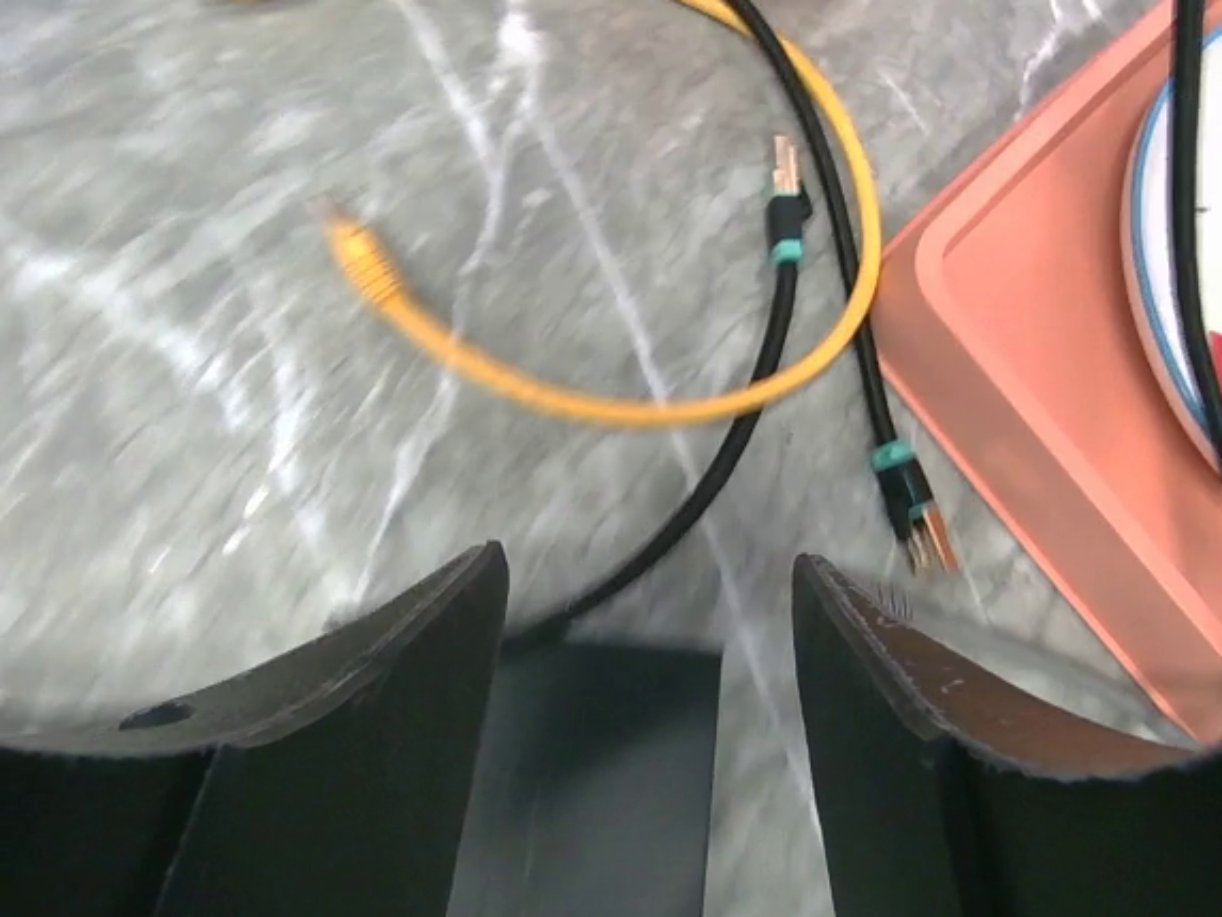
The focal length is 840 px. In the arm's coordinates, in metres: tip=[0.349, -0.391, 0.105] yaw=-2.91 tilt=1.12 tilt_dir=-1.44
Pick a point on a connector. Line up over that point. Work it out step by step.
Connector: pixel (918, 521)
Where the gripper would land: (601, 604)
Gap right in the picture ≈ 0.094 m
Gap up in the picture ≈ 0.026 m
Picture right, in the arm's axes = (cos(yaw), sin(yaw)) = (cos(-2.91), sin(-2.91)) = (-0.973, -0.230)
Picture up, in the arm's axes = (-sin(yaw), cos(yaw)) = (0.230, -0.973)
Move = gap right * picture right + gap up * picture up = 0.094 * (-0.973, -0.230) + 0.026 * (0.230, -0.973) = (-0.085, -0.047) m
New position = tip + move = (0.349, -0.391) + (-0.085, -0.047) = (0.264, -0.438) m
Distance to move = sqrt((-0.085)^2 + (-0.047)^2) = 0.097 m
Lined up to begin with (within 0.02 m)? 0.097 >= 0.02, so no
